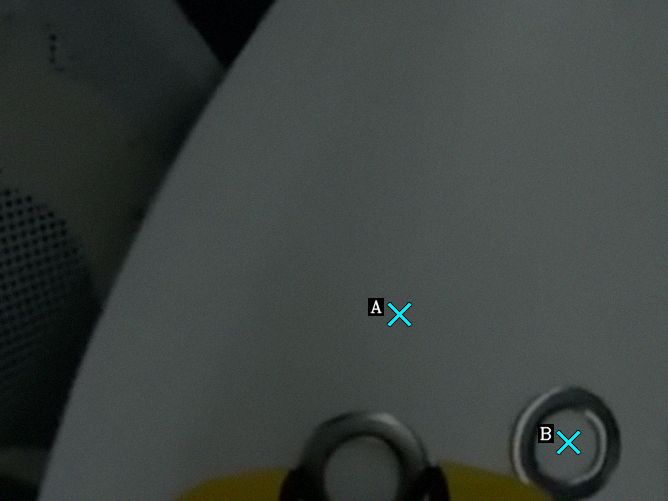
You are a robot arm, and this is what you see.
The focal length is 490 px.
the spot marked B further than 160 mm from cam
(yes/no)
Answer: No
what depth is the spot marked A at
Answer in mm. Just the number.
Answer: 146
